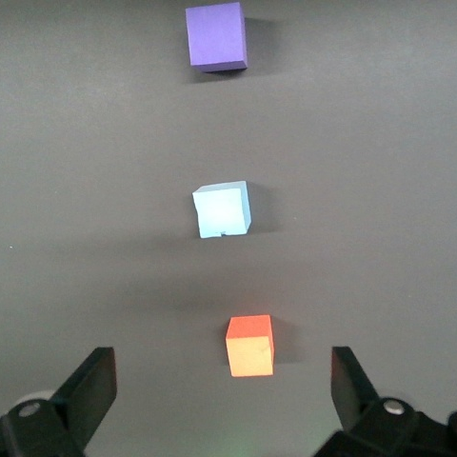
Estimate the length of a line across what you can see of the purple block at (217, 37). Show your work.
Real size ≈ 6.5 cm
Endpoints: (187, 40), (245, 35)
Size in pixels = sqrt((245 - 187)^2 + (40 - 35)^2) = 58 px
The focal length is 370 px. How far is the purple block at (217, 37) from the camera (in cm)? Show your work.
Distance from the camera = focal length * real size / size in pixels = 370 * 6.5 / 58 = 41.5 cm
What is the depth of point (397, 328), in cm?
54.7
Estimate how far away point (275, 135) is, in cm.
49.1
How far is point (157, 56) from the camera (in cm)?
48.0
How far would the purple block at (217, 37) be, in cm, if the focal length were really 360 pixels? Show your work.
Distance from the camera = focal length * real size / size in pixels = 360 * 6.5 / 58 = 40.3 cm
